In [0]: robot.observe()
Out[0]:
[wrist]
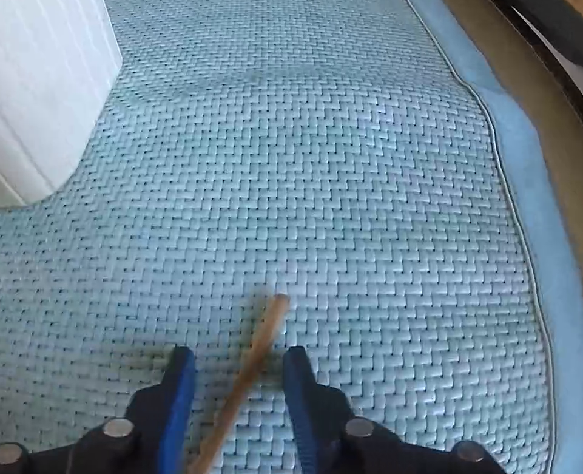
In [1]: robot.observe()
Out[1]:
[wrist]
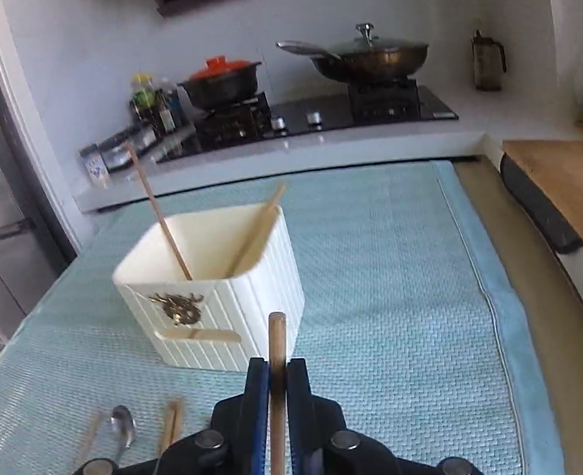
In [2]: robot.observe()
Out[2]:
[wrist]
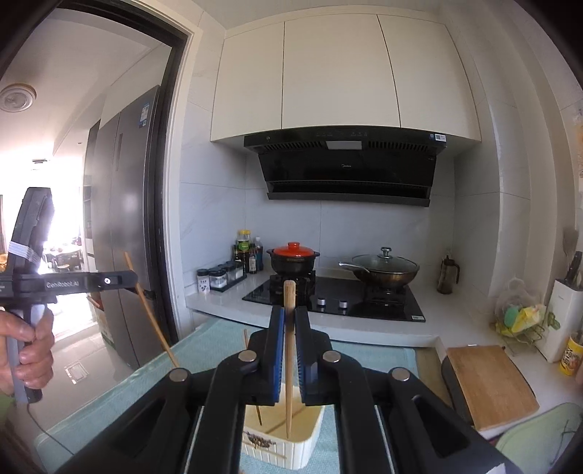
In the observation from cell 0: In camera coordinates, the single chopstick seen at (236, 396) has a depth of 118 millimeters.
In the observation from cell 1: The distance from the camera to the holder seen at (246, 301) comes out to 292 millimeters.
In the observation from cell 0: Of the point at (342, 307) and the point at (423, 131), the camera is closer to the point at (342, 307).
